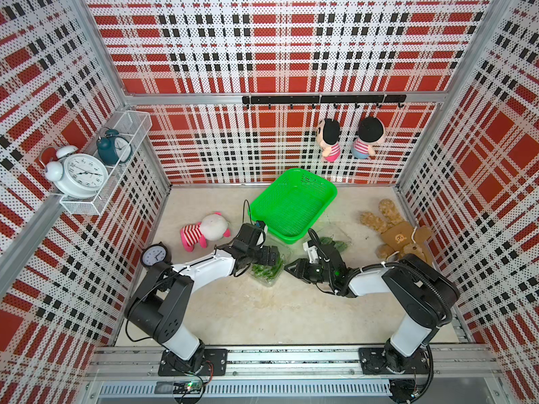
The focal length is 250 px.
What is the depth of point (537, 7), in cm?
62.5
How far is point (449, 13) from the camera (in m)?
0.739
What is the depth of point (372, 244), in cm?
101.8
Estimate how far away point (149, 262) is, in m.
0.948
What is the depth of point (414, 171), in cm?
116.0
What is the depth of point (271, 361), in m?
0.764
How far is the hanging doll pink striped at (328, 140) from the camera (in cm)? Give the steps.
Edges: (327, 118), (329, 161)
True span: about 17.1 cm
Span in pixels = sqrt((329 - 327)^2 + (161 - 118)^2) = 43 px
Distance = focal length * true span / span in pixels = 250 * 17.1 / 43 = 99.4 cm
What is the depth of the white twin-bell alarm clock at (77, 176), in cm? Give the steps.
Edges: (67, 197), (87, 155)
True span: about 12.2 cm
Span in pixels = sqrt((87 - 67)^2 + (197 - 155)^2) = 47 px
Distance = focal length * true span / span in pixels = 250 * 12.2 / 47 = 64.9 cm
